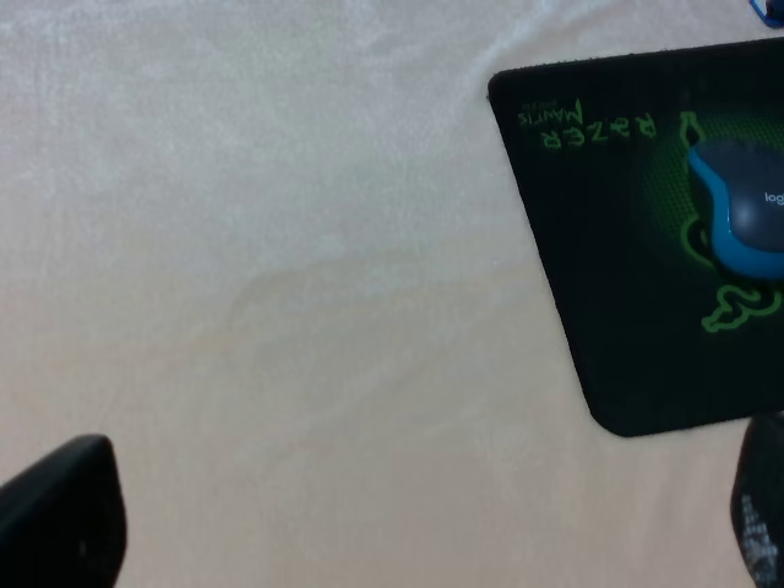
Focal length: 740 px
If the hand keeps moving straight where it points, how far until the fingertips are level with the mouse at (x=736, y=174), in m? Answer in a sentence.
The approach-axis offset between the TCP and the mouse at (x=736, y=174) is 0.289 m.
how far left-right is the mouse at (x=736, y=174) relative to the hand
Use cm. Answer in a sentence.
Measured sideways from the fingers, the position of the mouse at (x=736, y=174) is 17.8 cm to the right.
